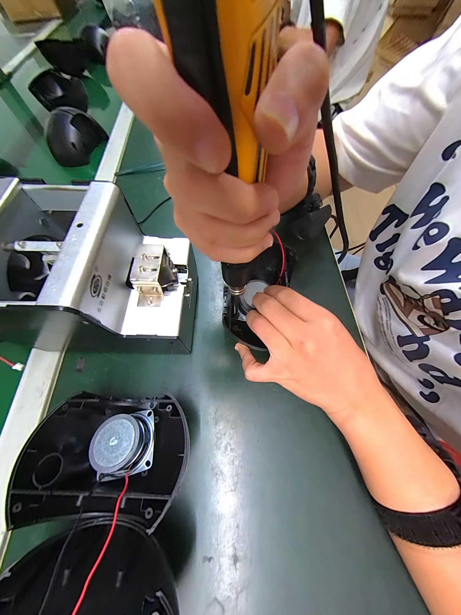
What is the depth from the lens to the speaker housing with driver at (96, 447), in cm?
18.3
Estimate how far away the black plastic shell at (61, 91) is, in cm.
47.3
